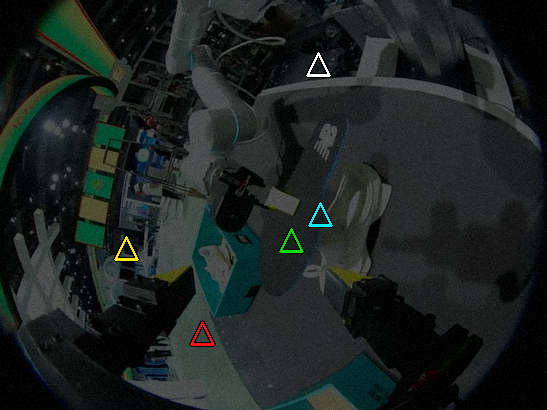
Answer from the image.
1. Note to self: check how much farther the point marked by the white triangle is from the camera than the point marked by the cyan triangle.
1404 millimetres
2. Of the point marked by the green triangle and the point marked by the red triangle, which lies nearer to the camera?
The point marked by the green triangle
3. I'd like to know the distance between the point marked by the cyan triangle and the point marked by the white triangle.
2246 millimetres
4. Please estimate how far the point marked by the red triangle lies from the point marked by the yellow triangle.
4801 millimetres
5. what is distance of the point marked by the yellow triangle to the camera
5155 millimetres
